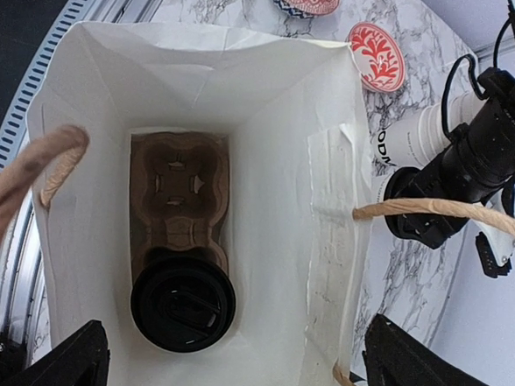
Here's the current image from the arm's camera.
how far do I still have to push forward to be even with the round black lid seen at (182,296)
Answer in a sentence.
The fingertips would come level with the round black lid seen at (182,296) after a forward move of 11.3 cm.

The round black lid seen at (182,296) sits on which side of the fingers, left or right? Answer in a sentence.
To reach the round black lid seen at (182,296), the hand has to go left.

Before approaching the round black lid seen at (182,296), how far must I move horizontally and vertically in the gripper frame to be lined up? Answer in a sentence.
In the gripper frame, pointing the fingers straight at the round black lid seen at (182,296) calls for a shift of 4.4 cm to the left and 9.6 cm down.

